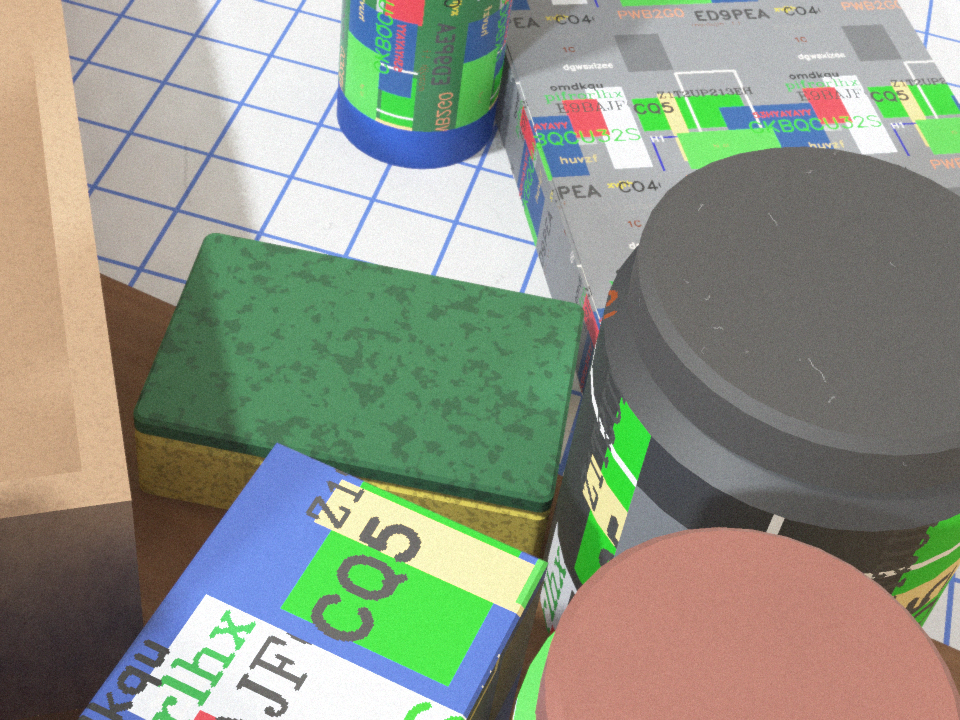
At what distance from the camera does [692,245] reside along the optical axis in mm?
299

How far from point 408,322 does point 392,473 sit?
1.83 inches

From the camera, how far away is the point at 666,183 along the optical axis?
1.463 ft

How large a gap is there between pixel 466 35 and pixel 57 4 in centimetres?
11.4

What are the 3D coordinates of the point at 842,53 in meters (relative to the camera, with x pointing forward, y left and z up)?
(0.495, -0.114, 0.096)

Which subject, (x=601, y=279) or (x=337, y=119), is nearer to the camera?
(x=601, y=279)

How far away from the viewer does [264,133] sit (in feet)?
1.584

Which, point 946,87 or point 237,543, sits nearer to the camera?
point 237,543

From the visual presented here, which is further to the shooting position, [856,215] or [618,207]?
[618,207]

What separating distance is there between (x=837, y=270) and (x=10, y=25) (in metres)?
0.306

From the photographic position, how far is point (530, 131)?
1.501 ft

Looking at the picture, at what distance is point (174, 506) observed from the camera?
389 mm

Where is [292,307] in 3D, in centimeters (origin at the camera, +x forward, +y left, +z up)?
(39.5, 4.7, 1.3)

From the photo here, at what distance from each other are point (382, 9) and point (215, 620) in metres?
0.211

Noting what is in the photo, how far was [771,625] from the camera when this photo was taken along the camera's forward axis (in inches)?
9.78

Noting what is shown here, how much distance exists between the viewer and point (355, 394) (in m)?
0.379

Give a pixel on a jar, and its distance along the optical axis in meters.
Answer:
[778,374], 0.280 meters

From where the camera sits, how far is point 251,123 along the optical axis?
48.5 cm
